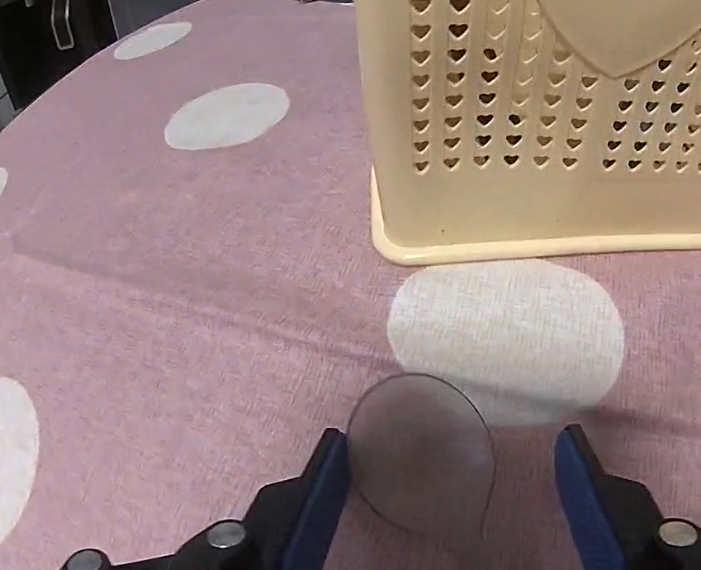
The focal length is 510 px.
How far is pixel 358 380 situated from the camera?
142 mm

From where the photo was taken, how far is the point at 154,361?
0.16 m

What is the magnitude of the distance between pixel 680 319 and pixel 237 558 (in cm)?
14.5

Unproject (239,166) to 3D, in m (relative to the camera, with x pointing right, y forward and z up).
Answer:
(-0.051, 0.220, 0.052)

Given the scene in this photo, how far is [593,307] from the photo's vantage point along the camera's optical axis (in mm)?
146

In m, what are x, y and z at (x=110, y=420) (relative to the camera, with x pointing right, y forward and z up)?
(-0.078, 0.145, -0.041)

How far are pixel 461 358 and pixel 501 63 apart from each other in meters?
0.08

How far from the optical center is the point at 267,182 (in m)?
0.21

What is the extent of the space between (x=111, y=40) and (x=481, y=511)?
744 millimetres

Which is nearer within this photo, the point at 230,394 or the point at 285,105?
the point at 230,394

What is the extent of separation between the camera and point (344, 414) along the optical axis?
0.446ft

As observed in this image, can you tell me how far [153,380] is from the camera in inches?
5.99

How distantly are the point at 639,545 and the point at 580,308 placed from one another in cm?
9.3

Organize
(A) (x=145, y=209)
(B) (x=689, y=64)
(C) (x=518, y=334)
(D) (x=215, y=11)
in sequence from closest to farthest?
(B) (x=689, y=64)
(C) (x=518, y=334)
(A) (x=145, y=209)
(D) (x=215, y=11)

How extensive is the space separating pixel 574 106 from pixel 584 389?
3.12 inches

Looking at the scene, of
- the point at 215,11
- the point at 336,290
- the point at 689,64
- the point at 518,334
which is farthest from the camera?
the point at 215,11

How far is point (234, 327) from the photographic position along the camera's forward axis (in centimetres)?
16.1

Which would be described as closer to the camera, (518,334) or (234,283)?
(518,334)

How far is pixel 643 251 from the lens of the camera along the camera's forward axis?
15.9 cm

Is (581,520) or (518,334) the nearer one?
(581,520)

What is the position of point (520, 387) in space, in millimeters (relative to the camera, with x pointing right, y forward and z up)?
(47, 133, -28)

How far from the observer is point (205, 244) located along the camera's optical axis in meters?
0.19

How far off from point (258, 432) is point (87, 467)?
0.192 feet
